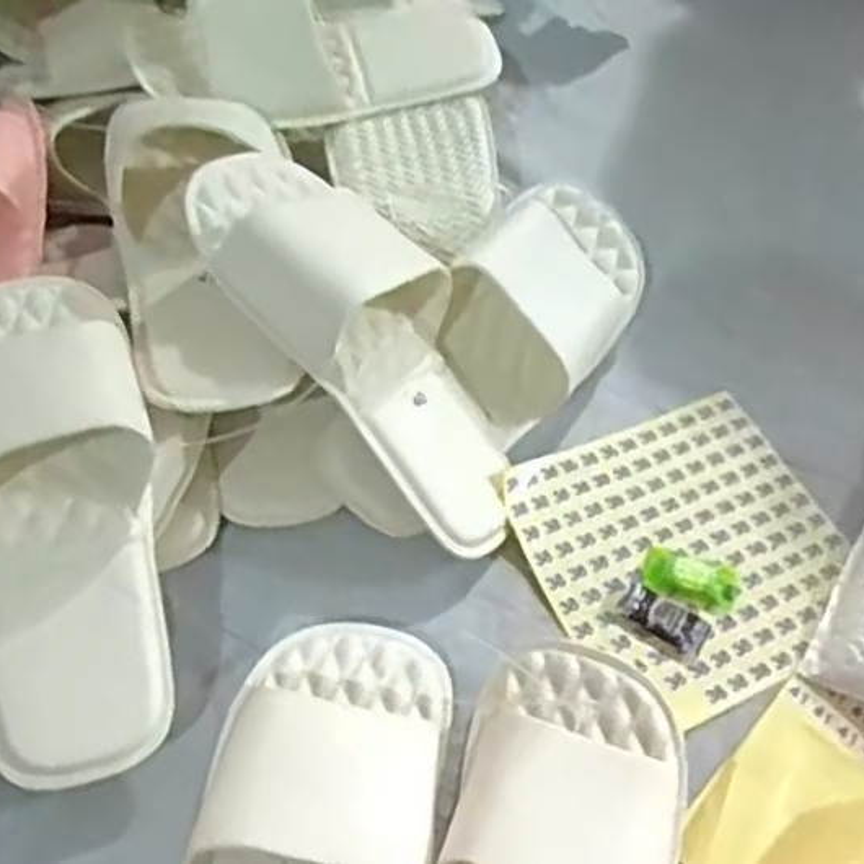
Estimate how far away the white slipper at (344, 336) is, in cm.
49.9
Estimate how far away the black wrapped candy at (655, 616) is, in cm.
49.7
